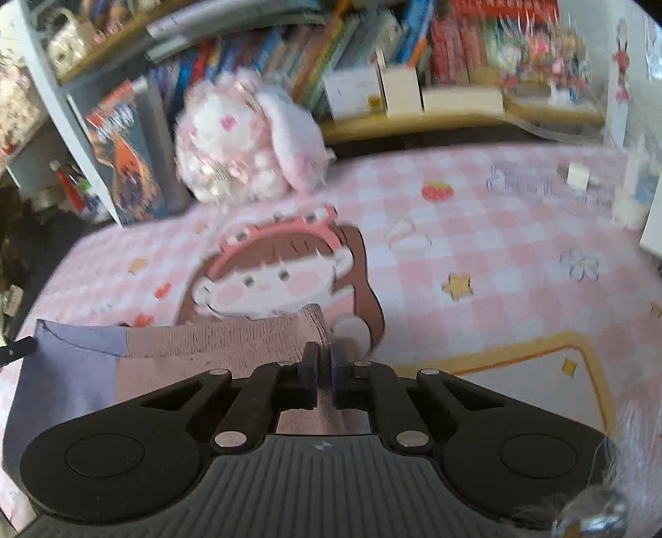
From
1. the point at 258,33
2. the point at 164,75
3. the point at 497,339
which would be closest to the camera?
the point at 497,339

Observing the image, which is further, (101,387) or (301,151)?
(301,151)

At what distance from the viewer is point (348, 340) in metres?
0.226

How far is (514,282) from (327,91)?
0.370 metres

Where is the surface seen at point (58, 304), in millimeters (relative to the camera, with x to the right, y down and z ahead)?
(-465, 51, 402)

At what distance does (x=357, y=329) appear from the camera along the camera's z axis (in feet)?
0.755

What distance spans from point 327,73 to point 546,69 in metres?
0.354

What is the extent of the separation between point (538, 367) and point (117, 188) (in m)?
0.625

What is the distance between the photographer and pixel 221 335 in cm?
19.4

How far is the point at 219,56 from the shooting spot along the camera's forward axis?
1.267ft

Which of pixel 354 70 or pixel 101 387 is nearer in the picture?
pixel 101 387

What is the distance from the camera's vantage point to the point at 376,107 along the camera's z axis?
41.9cm

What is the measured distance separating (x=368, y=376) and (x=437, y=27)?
1.585 ft

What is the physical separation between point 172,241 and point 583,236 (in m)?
0.505

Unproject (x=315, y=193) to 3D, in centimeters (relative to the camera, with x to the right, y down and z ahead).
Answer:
(-0.6, -10.5, 38.1)

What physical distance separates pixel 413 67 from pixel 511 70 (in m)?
0.158

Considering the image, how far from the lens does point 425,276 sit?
247 mm

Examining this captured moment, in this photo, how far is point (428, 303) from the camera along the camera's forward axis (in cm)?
22.8

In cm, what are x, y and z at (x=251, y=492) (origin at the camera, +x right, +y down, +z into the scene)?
(-1.2, 3.6, 4.2)

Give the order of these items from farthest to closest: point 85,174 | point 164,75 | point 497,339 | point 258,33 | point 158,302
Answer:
1. point 85,174
2. point 164,75
3. point 258,33
4. point 158,302
5. point 497,339

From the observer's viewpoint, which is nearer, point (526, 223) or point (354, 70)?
point (526, 223)

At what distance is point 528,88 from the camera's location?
33.7 centimetres

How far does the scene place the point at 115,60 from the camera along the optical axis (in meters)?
0.390
